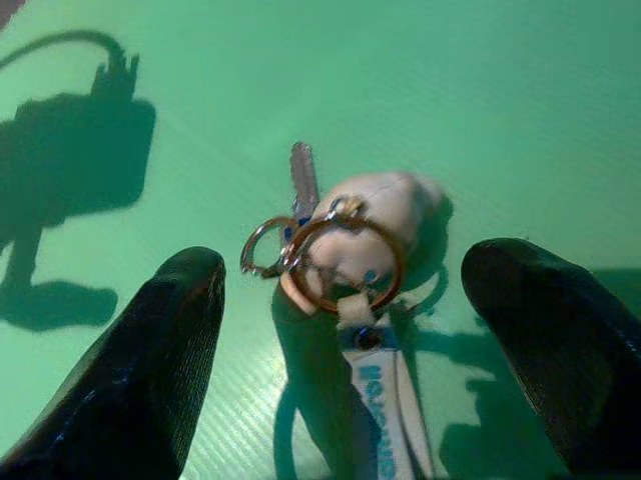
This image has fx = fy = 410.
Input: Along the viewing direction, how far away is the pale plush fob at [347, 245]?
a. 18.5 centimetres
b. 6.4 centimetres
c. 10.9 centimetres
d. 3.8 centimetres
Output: c. 10.9 centimetres
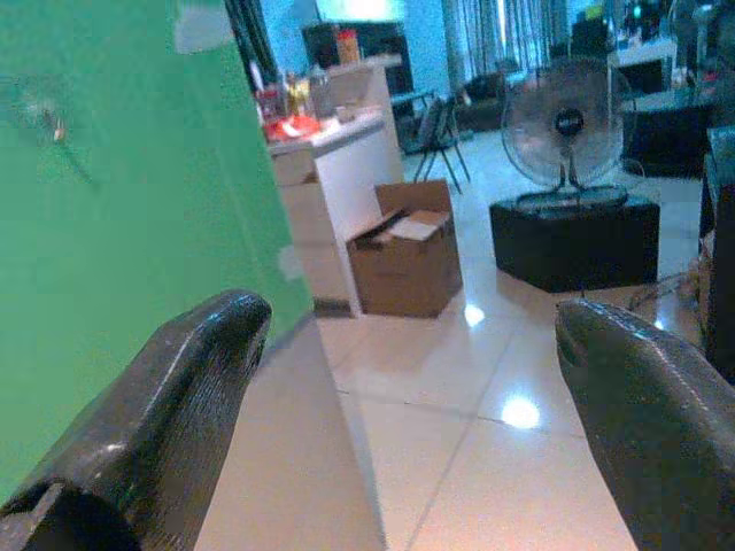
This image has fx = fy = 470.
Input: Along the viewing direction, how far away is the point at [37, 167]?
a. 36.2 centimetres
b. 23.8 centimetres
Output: a. 36.2 centimetres
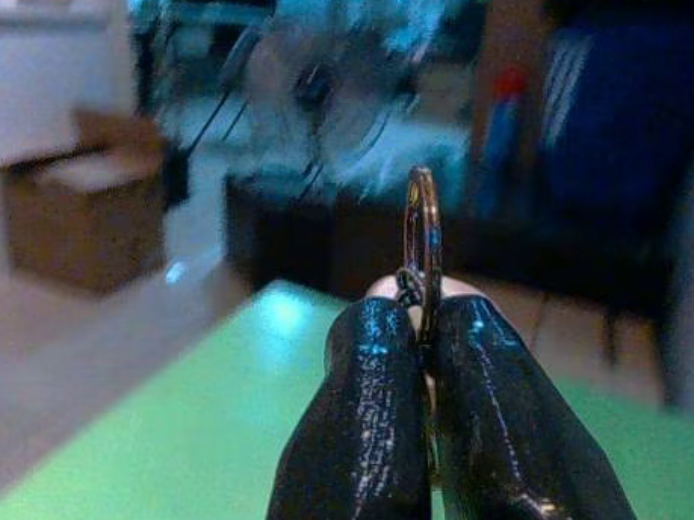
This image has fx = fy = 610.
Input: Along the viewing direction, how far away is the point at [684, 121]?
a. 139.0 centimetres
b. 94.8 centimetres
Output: b. 94.8 centimetres
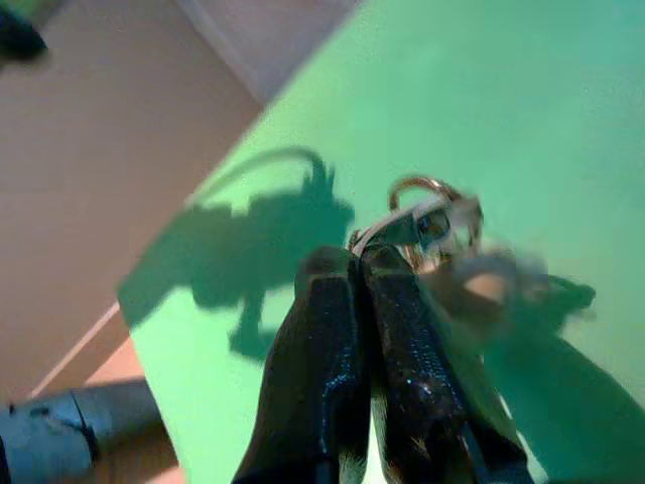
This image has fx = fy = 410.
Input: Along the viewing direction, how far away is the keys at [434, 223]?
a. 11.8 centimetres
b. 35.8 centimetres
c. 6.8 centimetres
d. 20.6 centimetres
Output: a. 11.8 centimetres
